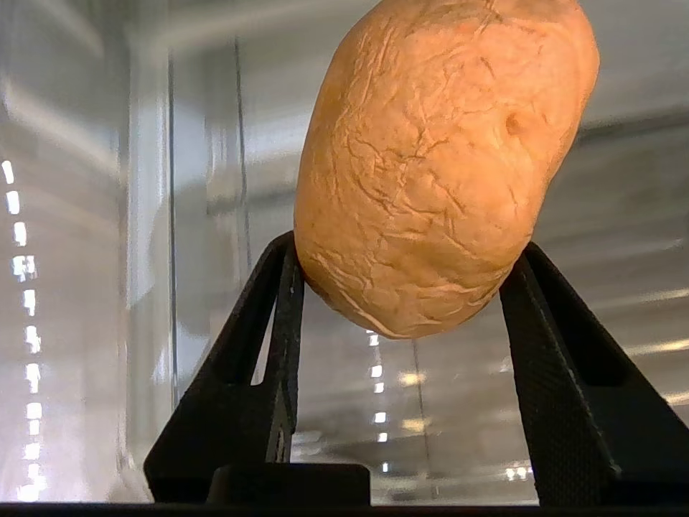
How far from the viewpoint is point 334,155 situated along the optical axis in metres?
0.091

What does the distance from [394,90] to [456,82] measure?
0.035 ft

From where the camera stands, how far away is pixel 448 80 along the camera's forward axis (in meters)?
0.078

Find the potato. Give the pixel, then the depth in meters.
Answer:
(441, 158), 0.079 meters

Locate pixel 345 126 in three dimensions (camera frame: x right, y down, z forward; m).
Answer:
(0.000, -0.025, 0.088)

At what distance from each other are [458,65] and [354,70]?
20 mm

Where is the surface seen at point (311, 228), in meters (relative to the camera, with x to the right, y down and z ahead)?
(-0.007, -0.006, 0.097)

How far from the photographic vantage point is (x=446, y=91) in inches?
3.10

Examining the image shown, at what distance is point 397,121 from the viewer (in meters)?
0.082

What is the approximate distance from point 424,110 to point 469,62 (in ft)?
0.034

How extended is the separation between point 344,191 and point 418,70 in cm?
2.6

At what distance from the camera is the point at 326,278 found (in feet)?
0.326

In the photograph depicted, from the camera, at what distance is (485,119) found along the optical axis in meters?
0.078

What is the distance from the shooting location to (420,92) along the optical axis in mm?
80

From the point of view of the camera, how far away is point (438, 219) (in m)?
0.083
